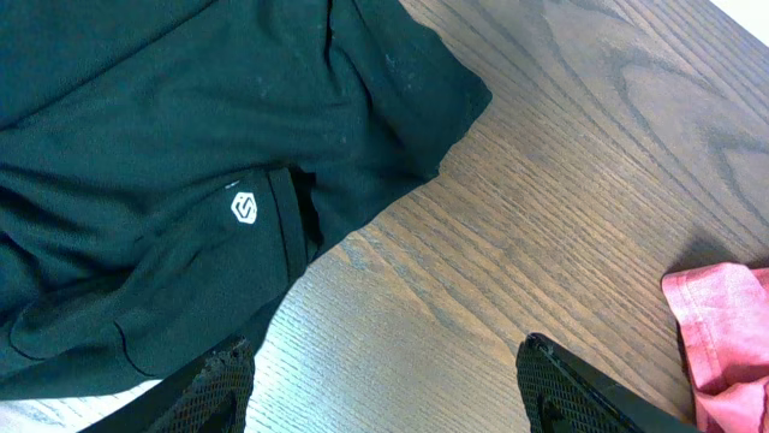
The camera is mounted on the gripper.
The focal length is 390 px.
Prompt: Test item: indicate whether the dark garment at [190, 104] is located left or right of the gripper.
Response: Left

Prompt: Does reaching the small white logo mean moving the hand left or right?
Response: Left

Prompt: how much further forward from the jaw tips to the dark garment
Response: 198 millimeters

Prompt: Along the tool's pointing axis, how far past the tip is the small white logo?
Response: 143 millimeters

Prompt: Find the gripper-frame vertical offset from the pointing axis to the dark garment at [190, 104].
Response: Up: 25 millimeters

